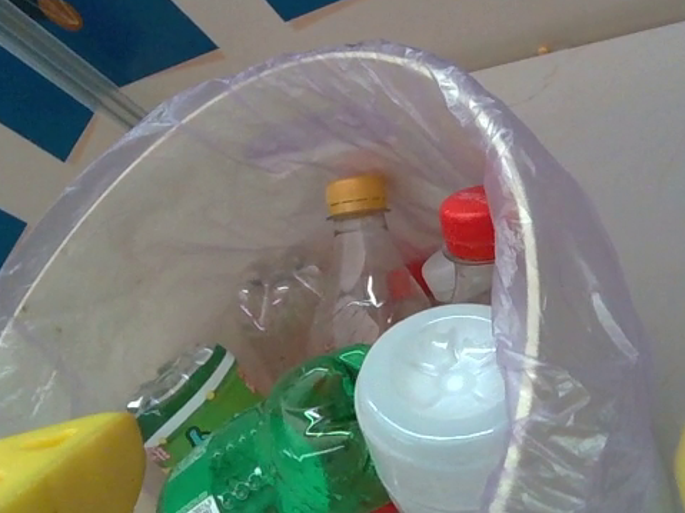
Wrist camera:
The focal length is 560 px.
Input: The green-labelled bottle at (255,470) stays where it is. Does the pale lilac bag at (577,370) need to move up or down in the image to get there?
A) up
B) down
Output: B)
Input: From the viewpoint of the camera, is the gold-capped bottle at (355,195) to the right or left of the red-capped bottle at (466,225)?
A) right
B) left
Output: B)
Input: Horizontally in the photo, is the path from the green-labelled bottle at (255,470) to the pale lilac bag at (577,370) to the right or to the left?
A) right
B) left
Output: A)
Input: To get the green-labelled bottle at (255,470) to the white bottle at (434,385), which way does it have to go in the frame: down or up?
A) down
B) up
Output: B)
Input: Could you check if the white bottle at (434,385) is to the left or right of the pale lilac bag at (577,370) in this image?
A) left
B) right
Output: A)
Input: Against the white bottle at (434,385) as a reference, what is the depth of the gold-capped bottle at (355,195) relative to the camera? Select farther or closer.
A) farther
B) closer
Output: A)
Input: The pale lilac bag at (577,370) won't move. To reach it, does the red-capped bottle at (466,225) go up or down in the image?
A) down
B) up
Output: A)
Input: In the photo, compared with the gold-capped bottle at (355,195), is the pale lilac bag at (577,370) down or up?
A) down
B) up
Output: A)
